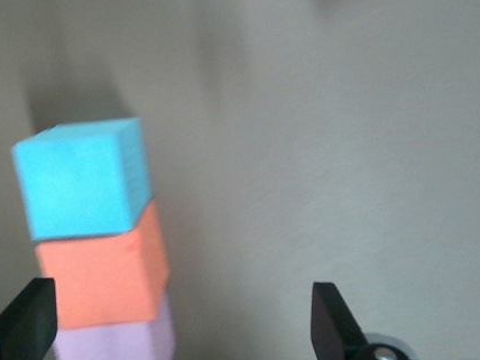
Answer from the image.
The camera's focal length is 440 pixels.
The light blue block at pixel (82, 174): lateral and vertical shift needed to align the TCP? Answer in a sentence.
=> Shift it 0.065 m left and 0.035 m up.
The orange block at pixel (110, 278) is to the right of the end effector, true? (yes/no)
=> no
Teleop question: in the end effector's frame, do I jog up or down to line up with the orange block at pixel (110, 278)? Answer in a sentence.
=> You'd move down.
